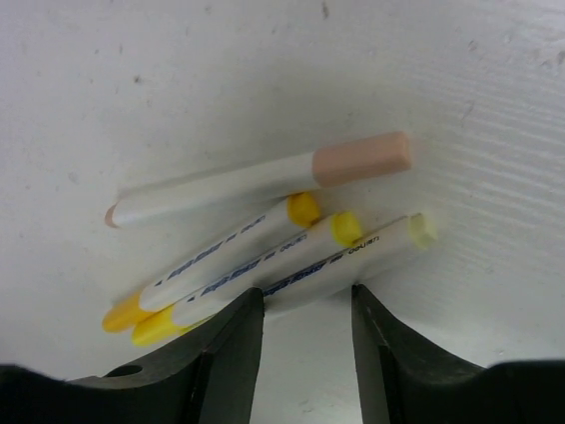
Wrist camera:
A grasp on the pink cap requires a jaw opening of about 0.5 in.
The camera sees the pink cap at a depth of 4.7 in.
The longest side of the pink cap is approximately 1.2 in.
